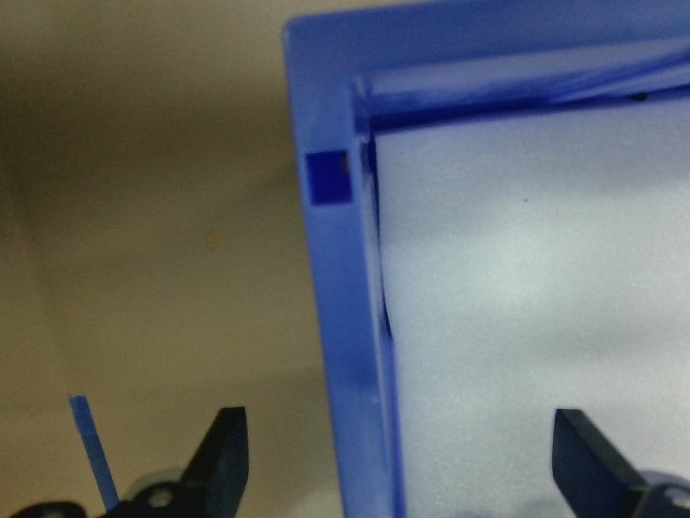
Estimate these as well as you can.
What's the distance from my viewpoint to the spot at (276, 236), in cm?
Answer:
23.8
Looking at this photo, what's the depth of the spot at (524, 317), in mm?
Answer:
233
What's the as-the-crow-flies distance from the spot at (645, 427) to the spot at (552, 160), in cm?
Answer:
13.8
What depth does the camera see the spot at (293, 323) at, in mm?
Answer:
246
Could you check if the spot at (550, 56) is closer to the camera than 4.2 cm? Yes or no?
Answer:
no
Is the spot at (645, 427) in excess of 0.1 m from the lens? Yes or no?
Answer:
yes
